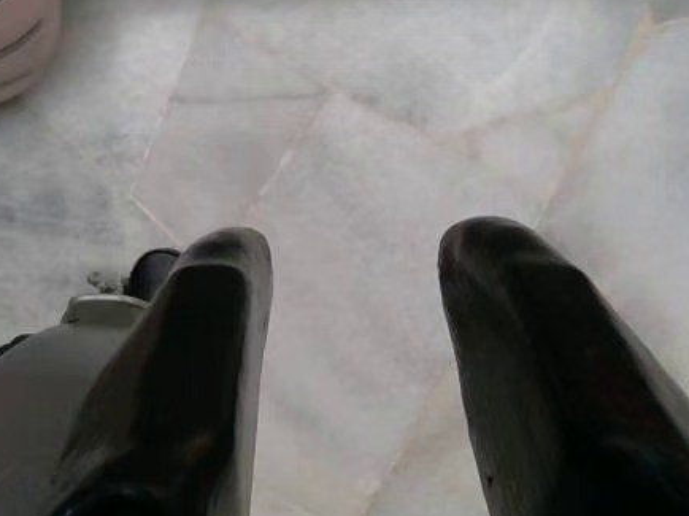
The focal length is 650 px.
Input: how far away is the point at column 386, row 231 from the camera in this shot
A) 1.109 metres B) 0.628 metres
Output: B
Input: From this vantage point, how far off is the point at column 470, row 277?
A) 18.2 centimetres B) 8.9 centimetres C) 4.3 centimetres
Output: B
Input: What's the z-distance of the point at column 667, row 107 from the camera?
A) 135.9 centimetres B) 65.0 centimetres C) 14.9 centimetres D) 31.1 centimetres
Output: B
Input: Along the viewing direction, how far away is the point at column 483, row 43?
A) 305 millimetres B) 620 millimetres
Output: B
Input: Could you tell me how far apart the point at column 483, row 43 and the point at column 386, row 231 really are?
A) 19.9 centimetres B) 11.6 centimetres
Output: A
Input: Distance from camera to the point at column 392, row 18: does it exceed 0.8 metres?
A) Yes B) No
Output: B
